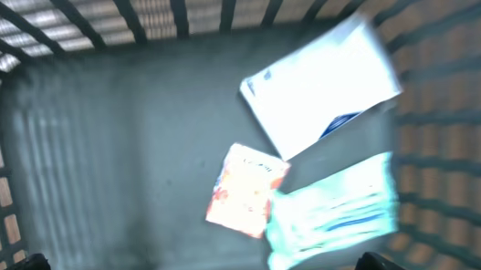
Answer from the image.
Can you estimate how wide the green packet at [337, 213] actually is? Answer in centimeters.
6.3 centimeters.

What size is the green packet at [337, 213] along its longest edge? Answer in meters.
0.118 meters.

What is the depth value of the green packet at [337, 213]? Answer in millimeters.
254 millimeters.

